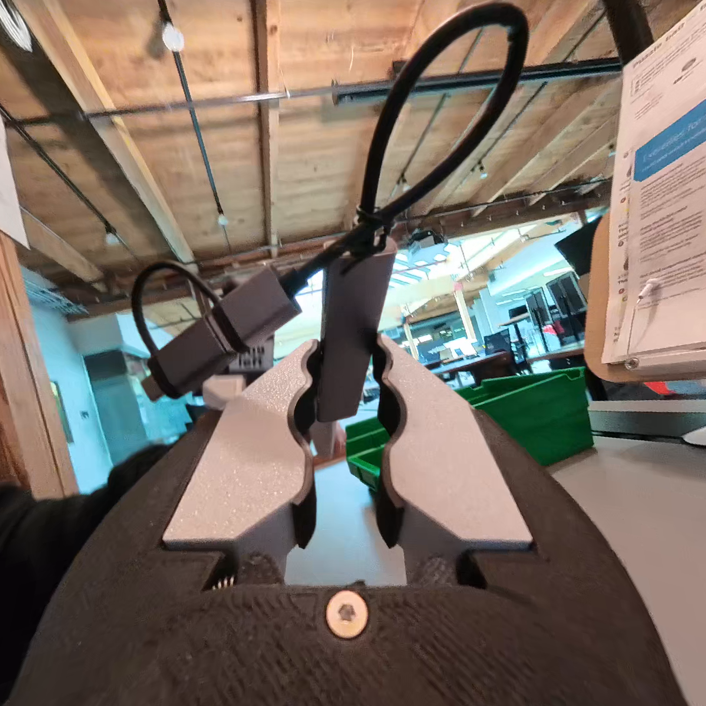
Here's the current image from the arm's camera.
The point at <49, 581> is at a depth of 283 mm.
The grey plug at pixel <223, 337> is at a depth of 124 mm.
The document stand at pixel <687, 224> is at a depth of 361 mm.
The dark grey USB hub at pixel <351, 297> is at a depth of 117 mm.
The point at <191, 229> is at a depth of 4658 mm.
